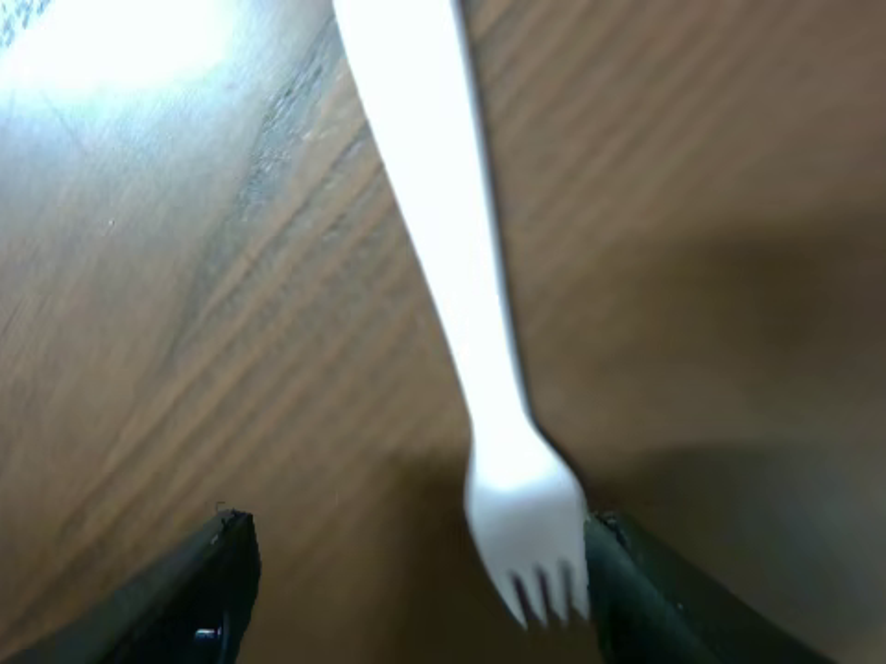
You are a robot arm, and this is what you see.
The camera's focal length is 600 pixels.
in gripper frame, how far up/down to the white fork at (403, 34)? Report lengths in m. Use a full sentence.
The up/down move of the end effector in its own frame that lines it up with the white fork at (403, 34) is 0.07 m up.
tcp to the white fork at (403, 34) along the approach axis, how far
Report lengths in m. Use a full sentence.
The fingertips would draw level with the white fork at (403, 34) after a forward move of 0.06 m.
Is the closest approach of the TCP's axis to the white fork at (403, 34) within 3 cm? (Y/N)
N
